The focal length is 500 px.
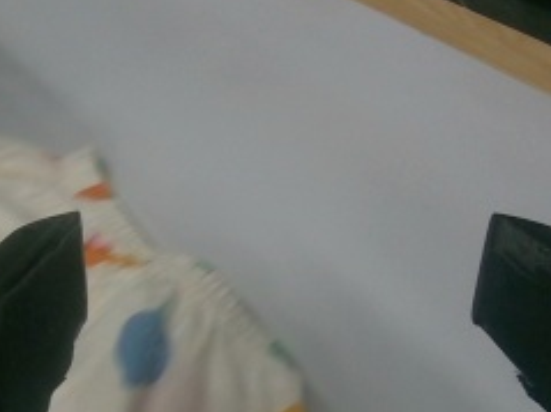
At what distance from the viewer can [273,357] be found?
0.20 metres

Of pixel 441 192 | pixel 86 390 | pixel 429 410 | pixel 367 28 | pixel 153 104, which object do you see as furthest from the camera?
pixel 367 28

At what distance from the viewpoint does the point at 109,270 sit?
0.21m

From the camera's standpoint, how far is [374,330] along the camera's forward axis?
239 millimetres

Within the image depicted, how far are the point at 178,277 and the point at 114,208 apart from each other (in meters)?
0.08

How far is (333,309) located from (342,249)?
0.04 m

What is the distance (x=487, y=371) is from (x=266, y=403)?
106mm

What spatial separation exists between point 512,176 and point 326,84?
0.435 ft

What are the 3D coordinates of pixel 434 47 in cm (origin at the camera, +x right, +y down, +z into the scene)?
(11.9, -12.0, 39.2)

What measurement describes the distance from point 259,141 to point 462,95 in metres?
0.15

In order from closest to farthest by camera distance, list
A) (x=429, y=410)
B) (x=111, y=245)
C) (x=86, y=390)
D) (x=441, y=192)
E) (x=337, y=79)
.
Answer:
(x=86, y=390) < (x=429, y=410) < (x=111, y=245) < (x=441, y=192) < (x=337, y=79)

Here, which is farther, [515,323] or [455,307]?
[455,307]

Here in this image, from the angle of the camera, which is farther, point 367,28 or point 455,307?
point 367,28

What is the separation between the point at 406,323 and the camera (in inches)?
9.56

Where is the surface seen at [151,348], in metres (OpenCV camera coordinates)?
(-0.048, 0.054, 0.187)

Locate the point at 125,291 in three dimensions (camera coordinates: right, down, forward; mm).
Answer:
(-62, 35, 202)

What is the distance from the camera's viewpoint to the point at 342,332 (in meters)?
0.24

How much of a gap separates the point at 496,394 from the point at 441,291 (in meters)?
0.05

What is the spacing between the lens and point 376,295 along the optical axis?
25.0 centimetres

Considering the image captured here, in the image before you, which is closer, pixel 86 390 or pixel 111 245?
pixel 86 390

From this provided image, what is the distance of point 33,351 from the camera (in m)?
0.07

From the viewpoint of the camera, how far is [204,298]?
0.21m

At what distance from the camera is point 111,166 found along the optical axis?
28.9 cm
